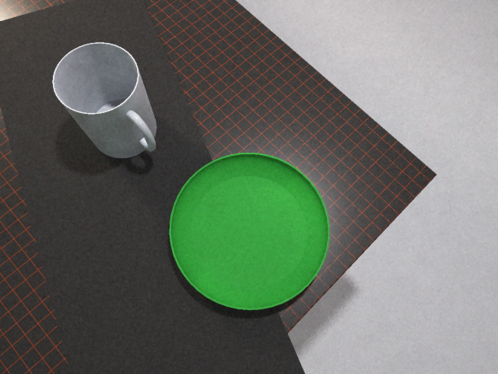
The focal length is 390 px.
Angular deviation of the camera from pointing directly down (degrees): 20°
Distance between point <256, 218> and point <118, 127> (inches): 7.9 inches
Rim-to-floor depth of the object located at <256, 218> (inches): 0.9 inches
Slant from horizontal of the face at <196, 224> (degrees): 0°
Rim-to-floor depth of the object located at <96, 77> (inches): 4.4 inches
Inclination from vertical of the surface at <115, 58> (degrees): 1°
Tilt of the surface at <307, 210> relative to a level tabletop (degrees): 30°
